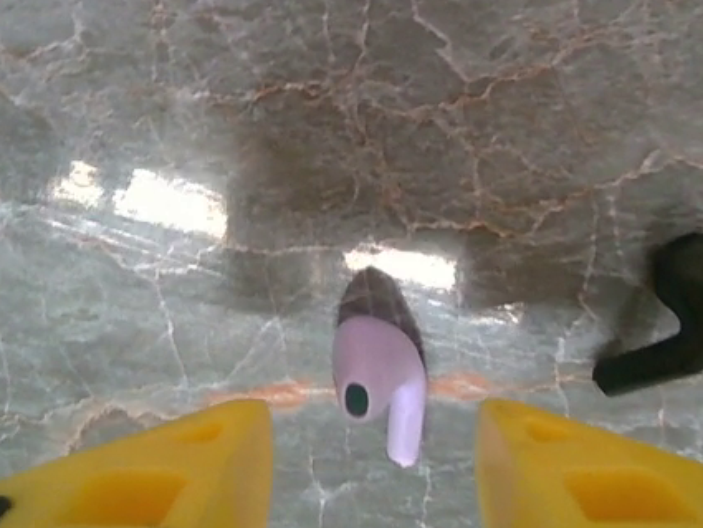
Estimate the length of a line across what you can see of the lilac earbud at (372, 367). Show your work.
True size ≈ 1.5 cm
Edges: (333, 367), (424, 367)
Size in pixels = 424 − 333 = 91 px
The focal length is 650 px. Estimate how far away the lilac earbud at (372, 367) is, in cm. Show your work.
Depth = focal length × true size / size in pixels = 650 × 1.5 / 91 = 10.7 cm
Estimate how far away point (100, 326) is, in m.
0.113
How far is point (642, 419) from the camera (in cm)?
11.5
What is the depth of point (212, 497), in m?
0.064
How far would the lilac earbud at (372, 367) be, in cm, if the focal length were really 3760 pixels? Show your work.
Depth = focal length × true size / size in pixels = 3760 × 1.5 / 91 = 62.0 cm
